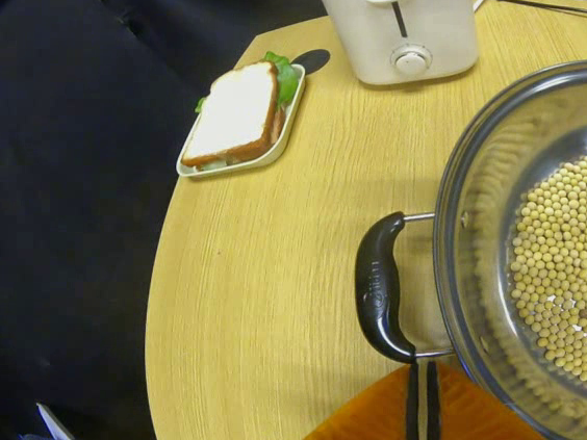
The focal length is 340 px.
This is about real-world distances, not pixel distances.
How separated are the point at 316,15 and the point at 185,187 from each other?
1.192 ft

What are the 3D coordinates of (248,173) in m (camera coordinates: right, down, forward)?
(-0.046, -0.050, 0.319)

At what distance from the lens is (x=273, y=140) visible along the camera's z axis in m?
0.29

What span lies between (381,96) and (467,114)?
0.282ft

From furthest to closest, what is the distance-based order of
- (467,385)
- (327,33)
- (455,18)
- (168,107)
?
(168,107)
(327,33)
(455,18)
(467,385)

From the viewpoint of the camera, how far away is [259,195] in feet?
0.98

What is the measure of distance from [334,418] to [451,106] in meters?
0.27

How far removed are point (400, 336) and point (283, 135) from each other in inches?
8.53

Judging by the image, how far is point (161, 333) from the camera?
29.2 centimetres

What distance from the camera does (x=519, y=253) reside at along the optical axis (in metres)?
0.16

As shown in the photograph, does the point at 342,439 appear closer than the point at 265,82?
Yes

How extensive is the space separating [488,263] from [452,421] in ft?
0.37

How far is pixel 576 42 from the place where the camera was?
8.45 inches

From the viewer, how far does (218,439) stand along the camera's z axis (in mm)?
221

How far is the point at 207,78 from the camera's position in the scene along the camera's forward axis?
0.61m

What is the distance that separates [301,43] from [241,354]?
0.42 metres

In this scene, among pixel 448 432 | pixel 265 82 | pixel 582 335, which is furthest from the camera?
pixel 265 82

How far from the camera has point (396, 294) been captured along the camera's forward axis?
154 millimetres

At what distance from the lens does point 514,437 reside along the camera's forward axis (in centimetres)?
6.2

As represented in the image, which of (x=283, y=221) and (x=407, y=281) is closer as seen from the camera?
(x=407, y=281)

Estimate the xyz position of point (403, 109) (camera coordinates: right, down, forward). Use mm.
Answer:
(90, -112, 269)

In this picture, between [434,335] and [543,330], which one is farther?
[434,335]

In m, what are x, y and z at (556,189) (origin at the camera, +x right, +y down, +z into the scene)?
(0.166, -0.025, 0.164)
